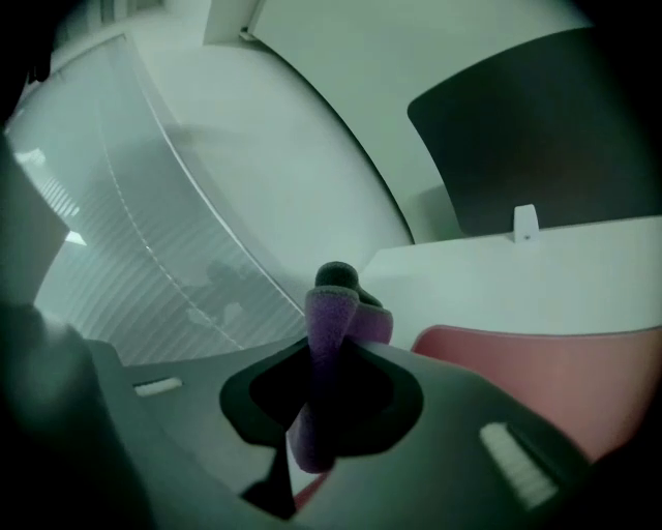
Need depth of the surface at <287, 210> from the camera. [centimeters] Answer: 34.1
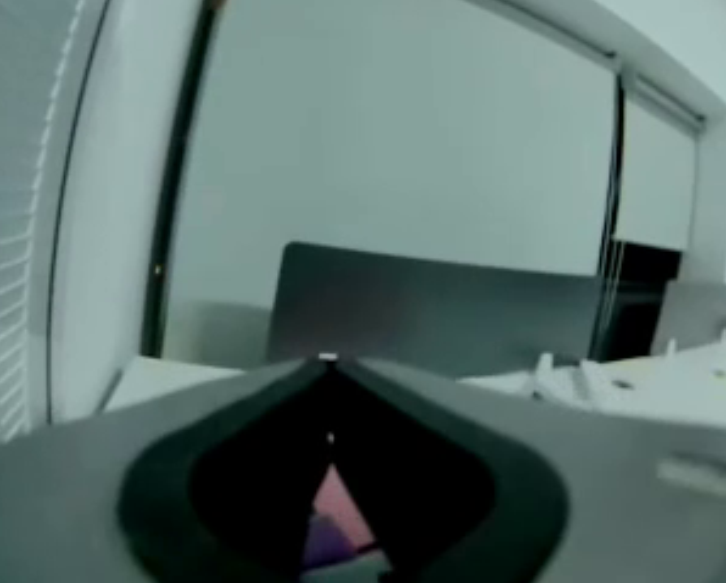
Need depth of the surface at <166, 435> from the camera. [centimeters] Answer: 7.2
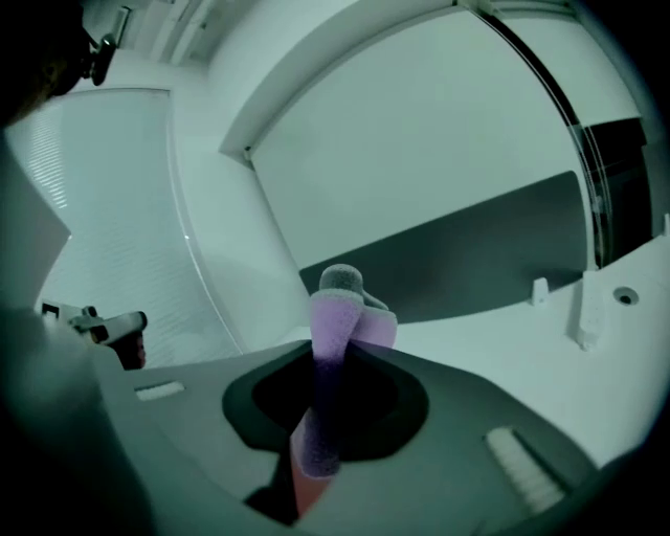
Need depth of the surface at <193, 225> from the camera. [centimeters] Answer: 52.1
